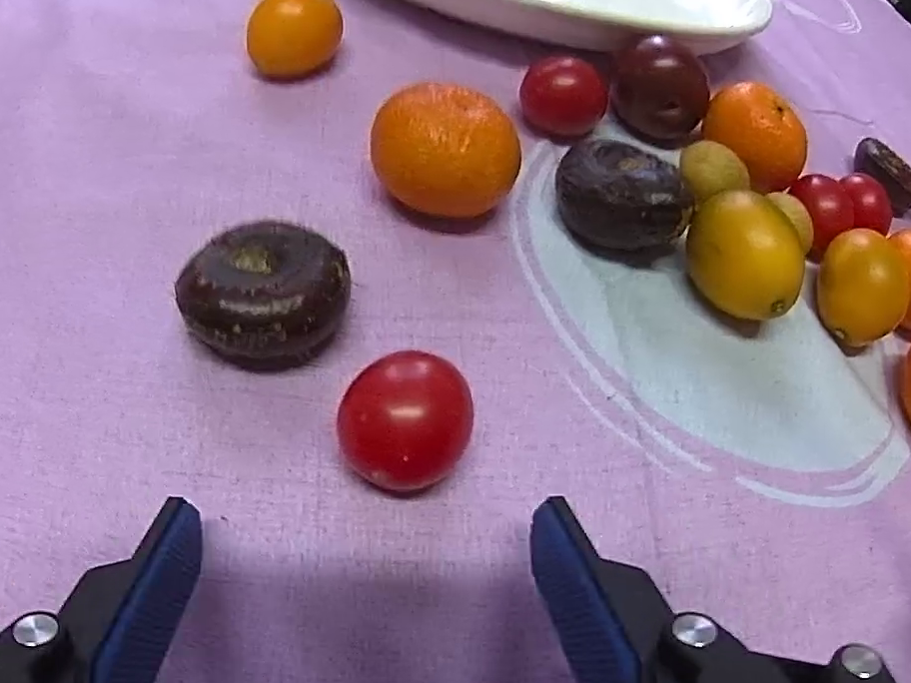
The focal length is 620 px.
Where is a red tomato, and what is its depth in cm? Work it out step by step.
Position in the image: (406, 421)
Endpoints: (372, 486), (437, 355)
Apparent size = sqrt((437 - 372)^2 + (486 - 355)^2) = 146 px
True size: about 3.1 cm
Depth = focal length * true size / apparent size = 620 * 3.1 / 146 = 13.2 cm
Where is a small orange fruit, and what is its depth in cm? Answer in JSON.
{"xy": [294, 30], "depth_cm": 20.1}
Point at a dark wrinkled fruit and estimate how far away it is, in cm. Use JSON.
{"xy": [262, 295], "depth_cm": 13.9}
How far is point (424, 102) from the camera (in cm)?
16.1
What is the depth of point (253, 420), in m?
0.144
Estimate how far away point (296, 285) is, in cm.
14.2
